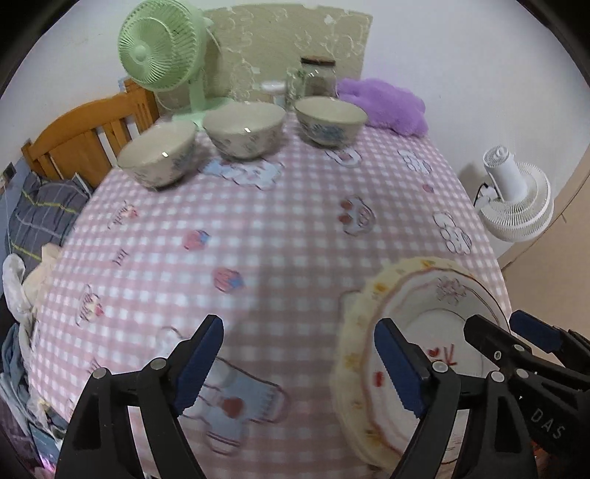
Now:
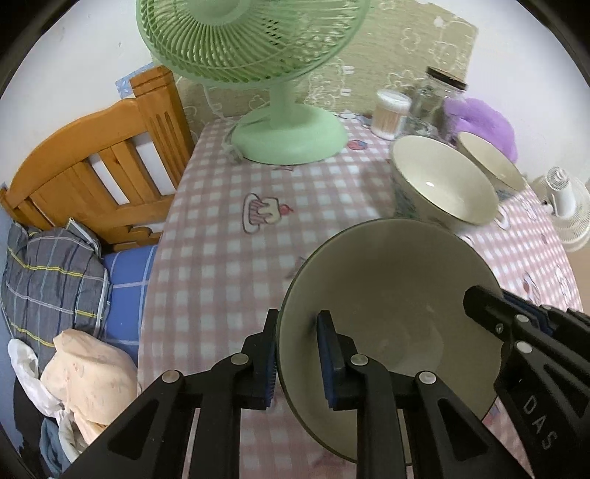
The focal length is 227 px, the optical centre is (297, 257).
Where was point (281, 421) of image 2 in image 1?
[113, 234]
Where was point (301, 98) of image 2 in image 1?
[227, 93]
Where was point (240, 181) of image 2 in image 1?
hidden
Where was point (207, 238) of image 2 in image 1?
hidden
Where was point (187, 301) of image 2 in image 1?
[110, 188]
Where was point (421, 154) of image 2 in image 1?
[247, 112]
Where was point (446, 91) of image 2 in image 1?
[310, 70]
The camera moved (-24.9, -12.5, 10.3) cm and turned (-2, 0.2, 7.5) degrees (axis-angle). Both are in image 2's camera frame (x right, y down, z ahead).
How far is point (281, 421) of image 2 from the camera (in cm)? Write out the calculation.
In image 1: (113, 234)
Lens distortion: too large to triangulate
Estimated depth: about 13.3 cm
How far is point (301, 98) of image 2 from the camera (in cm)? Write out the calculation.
In image 1: (227, 93)
Lens distortion: too large to triangulate
Estimated depth: about 33.4 cm
